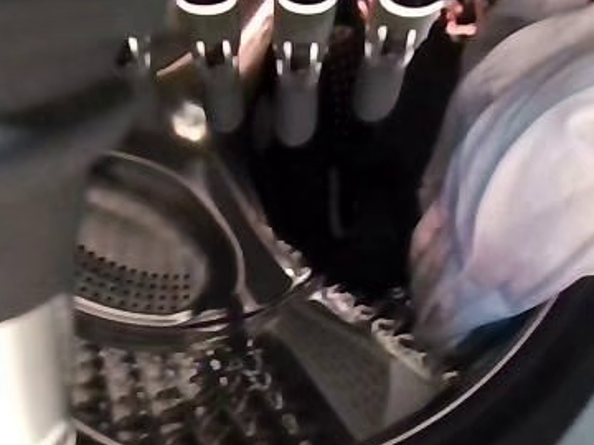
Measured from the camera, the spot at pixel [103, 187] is 53.1 cm away.
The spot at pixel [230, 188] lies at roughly 58.3 cm from the camera.
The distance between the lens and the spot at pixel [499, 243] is 29.0 cm.
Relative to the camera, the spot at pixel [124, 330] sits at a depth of 53.8 cm.
